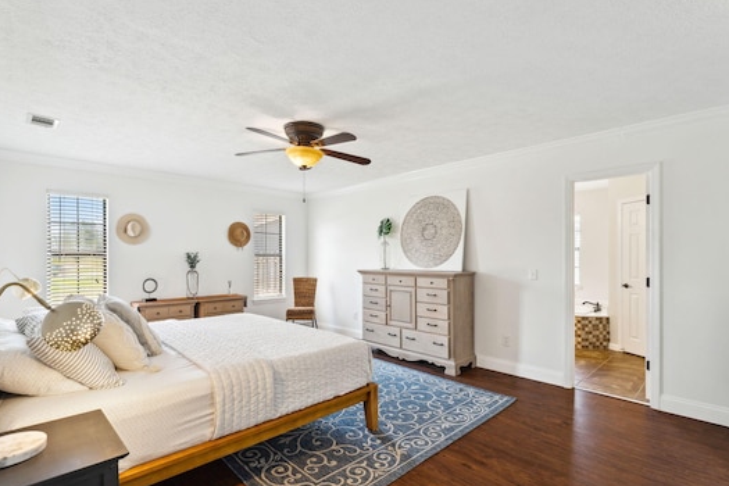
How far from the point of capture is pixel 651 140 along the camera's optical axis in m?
3.53

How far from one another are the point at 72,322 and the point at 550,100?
3.24 metres

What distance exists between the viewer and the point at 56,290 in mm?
4630

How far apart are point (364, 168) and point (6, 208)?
4.10 meters

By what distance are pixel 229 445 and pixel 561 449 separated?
2.29m

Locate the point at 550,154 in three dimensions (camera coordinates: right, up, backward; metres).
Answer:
(1.98, 0.93, -4.17)

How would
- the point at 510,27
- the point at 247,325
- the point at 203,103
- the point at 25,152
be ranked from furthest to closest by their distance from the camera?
the point at 25,152
the point at 247,325
the point at 203,103
the point at 510,27

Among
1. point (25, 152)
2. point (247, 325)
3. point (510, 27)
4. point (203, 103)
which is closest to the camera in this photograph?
point (510, 27)

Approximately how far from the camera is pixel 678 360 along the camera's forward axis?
335 cm

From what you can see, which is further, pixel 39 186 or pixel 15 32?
pixel 39 186

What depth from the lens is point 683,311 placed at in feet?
11.0

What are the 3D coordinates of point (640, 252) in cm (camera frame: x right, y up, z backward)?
(382, -13, -538)

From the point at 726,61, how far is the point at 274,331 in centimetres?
369

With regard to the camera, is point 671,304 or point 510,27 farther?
point 671,304

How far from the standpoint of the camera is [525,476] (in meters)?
2.41

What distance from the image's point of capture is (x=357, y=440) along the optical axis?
2853 millimetres

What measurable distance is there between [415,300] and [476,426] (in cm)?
191

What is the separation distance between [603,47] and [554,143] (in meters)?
1.95

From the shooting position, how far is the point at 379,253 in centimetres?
601

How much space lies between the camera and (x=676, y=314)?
337 centimetres

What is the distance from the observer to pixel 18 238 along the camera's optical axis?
4357mm

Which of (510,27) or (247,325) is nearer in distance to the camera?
(510,27)

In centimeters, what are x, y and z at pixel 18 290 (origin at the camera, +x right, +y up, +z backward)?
(-374, -52, -419)
